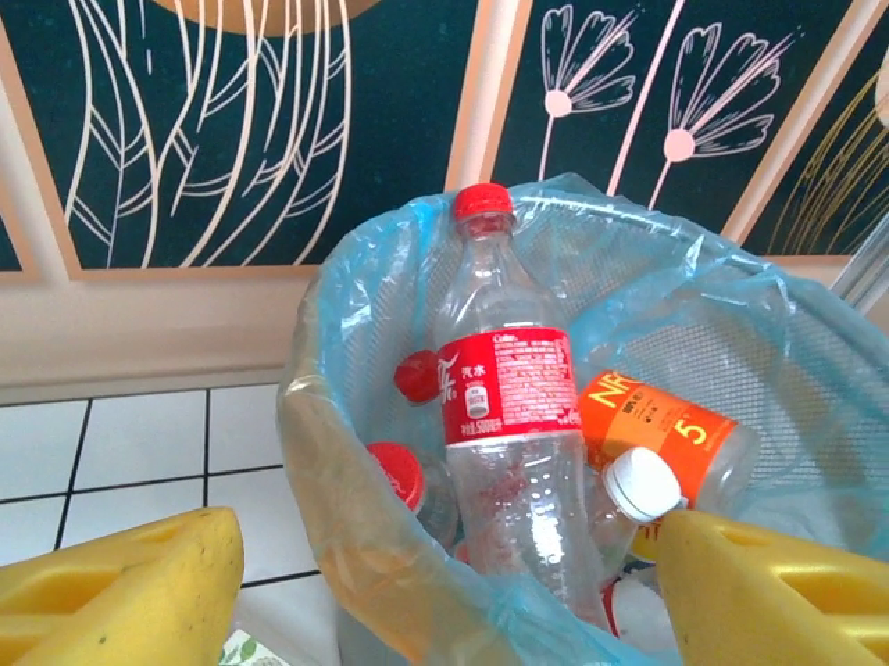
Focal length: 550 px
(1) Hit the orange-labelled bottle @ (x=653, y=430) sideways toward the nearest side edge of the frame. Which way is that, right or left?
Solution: Right
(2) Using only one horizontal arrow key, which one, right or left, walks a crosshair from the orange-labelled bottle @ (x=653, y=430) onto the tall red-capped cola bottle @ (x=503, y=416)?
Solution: Left
